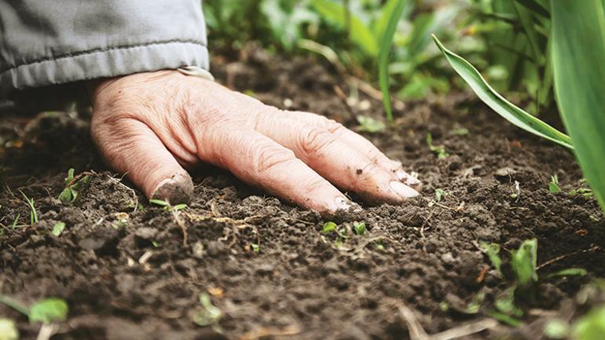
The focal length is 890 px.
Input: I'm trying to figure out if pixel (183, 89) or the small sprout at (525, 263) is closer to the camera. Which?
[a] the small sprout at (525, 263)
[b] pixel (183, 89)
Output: [a] the small sprout at (525, 263)
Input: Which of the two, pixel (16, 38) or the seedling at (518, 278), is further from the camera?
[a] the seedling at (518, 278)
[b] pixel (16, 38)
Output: [b] pixel (16, 38)
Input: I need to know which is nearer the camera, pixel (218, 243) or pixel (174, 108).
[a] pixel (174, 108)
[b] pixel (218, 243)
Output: [b] pixel (218, 243)
